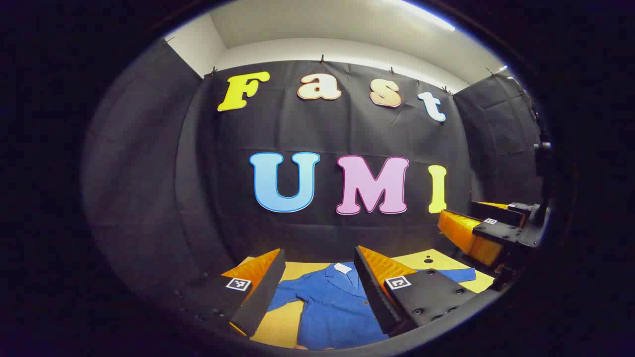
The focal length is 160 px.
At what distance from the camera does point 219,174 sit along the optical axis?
718 mm

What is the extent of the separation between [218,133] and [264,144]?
298 millimetres

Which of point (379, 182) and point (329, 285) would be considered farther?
point (379, 182)

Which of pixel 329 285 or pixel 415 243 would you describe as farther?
pixel 415 243

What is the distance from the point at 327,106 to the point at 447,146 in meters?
0.769

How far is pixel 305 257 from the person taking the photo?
74.5 centimetres

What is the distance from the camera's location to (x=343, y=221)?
741mm

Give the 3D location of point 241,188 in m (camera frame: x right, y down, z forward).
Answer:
(-0.371, 0.033, 0.724)

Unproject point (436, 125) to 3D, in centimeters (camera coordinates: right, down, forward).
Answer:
(73.2, -40.1, 70.1)

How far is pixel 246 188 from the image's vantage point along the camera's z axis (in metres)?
0.725

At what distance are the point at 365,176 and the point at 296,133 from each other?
16.03 inches

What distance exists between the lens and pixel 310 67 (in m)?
0.721

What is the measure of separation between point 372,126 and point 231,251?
1092mm

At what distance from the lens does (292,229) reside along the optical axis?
0.737 meters

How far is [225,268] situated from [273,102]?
1120 mm

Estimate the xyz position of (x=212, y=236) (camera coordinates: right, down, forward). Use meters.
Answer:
(-0.594, 0.348, 0.708)

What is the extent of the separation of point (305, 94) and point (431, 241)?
1.215 m

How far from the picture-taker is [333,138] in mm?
735

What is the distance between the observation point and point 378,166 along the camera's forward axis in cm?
73.0

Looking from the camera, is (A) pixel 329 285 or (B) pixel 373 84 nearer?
(A) pixel 329 285

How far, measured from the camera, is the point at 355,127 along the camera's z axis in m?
0.730
